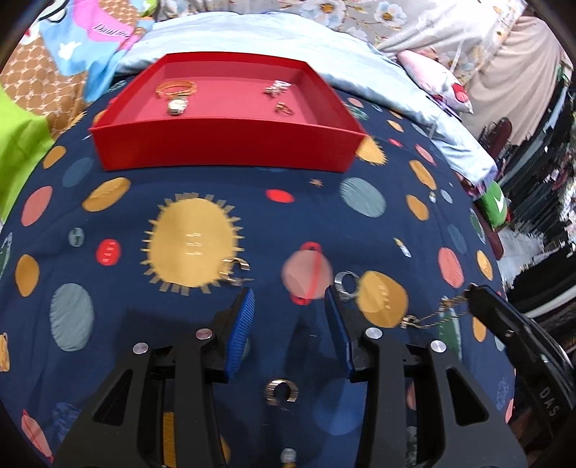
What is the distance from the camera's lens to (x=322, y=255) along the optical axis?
0.16 metres

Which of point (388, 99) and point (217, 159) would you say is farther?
point (388, 99)

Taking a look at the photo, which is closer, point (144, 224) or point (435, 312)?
point (144, 224)

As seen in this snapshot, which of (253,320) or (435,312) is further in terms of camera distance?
(435,312)

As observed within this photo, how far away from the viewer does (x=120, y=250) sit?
0.12 m

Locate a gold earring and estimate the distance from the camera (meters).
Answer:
[236, 270], 0.140 meters

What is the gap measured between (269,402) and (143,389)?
0.272 ft

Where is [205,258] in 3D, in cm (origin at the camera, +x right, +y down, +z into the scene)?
(-5.5, 1.6, 13.8)

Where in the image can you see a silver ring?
[346,284]

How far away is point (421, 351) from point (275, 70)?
15.83 inches

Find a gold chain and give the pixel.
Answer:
(428, 317)

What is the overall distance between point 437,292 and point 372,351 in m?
0.15

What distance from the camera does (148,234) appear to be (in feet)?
0.43

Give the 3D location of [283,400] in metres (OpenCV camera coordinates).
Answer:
(-0.003, 0.098, 0.104)

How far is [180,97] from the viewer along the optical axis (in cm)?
22.1

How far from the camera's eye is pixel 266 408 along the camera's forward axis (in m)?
0.10

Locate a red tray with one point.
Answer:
(223,144)

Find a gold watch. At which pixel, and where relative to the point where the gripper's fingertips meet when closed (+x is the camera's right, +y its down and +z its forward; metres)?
(176, 104), offset (-0.130, -0.186, 0.073)

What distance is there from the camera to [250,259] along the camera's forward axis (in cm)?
14.6

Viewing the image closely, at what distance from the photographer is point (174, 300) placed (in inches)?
4.70

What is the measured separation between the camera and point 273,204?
169mm

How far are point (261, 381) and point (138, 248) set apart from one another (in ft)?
0.39
